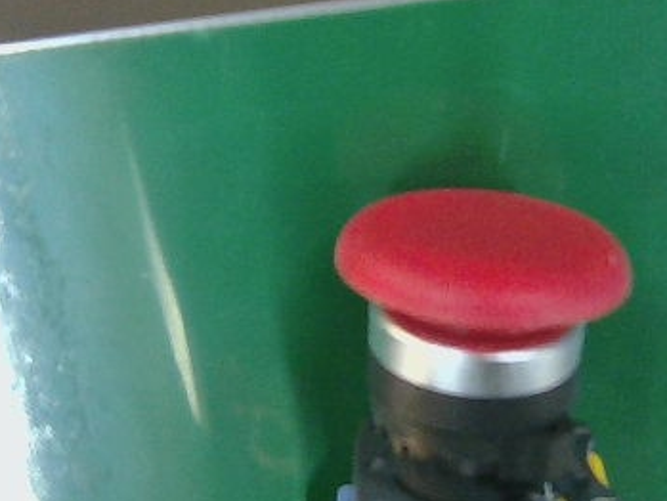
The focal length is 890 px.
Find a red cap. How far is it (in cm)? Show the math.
Position in the image: (484, 270)
Edges: (339, 269), (629, 269)
Span in pixels = 629 − 339 = 290 px
True span ≈ 4.1 cm
Distance from the camera = focal length × true span ÷ span in pixels = 890 × 4.1 ÷ 290 = 12.6 cm
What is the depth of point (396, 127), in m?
0.135
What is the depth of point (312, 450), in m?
0.148
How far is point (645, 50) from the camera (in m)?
0.132
